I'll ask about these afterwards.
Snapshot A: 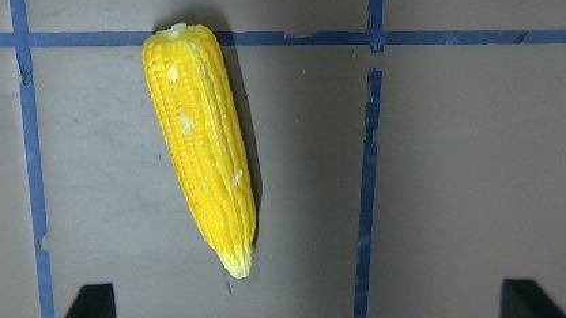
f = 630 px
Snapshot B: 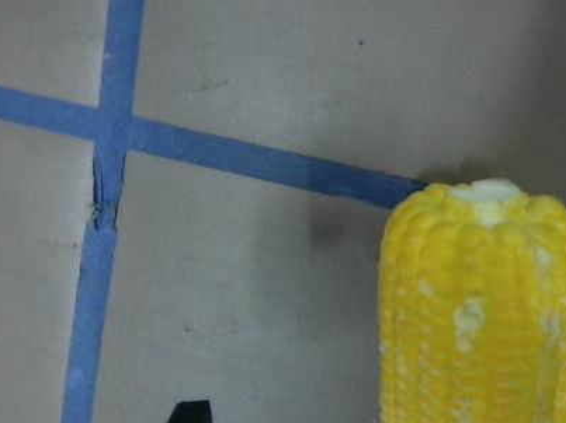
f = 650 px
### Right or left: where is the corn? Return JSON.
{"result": "right"}

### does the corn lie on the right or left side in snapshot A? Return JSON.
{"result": "left"}

